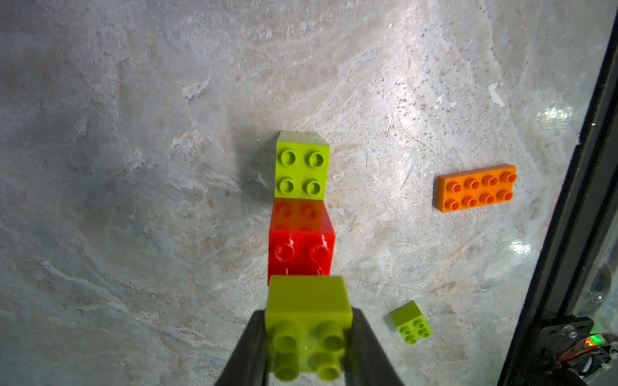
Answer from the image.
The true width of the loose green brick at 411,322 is 3.3 centimeters.
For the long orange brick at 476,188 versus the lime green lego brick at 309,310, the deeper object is the long orange brick.
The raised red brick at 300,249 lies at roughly 11.3 centimeters from the camera.
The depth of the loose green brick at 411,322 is 24.7 centimeters.
